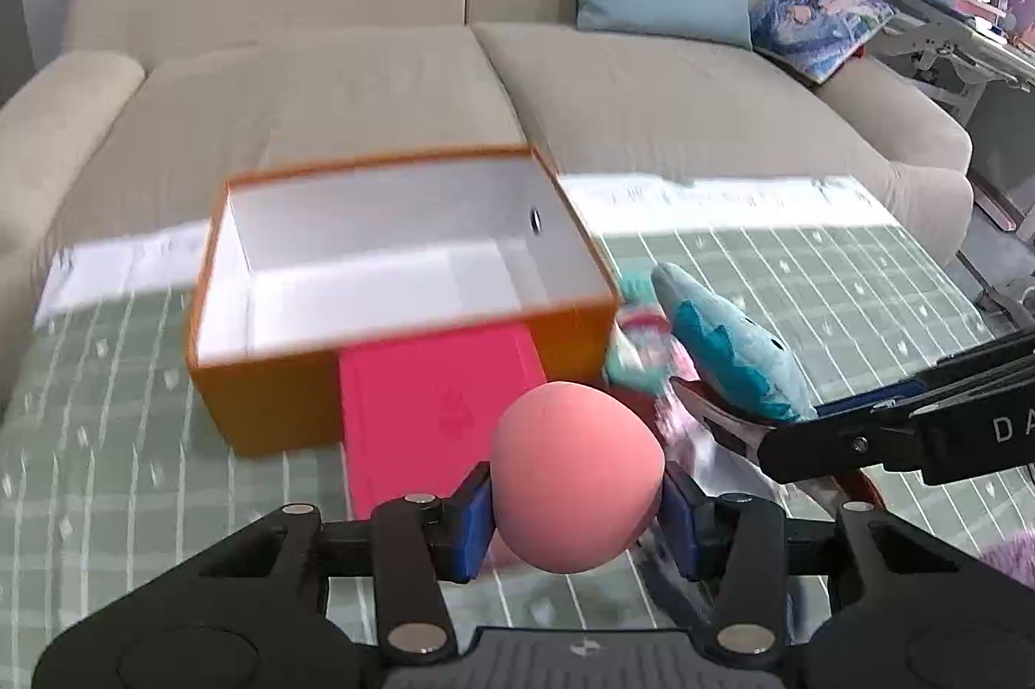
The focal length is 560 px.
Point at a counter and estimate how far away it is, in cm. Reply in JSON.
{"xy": [133, 553], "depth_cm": 28.6}
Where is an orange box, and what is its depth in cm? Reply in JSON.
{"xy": [282, 401], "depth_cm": 31.9}
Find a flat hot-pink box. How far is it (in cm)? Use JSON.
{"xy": [432, 410], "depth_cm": 29.0}
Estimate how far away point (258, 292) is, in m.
0.457
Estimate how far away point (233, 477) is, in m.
0.347
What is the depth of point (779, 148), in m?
0.826
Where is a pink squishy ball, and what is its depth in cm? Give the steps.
Pixel: (578, 475)
Edges: (490, 465), (659, 496)
Size in the image = sqrt((659 - 490)^2 + (496 - 465)^2) = 172 px
Actual size: about 4.1 cm
Distance from the camera = focal length * actual size / size in the image = 560 * 4.1 / 172 = 13.3 cm
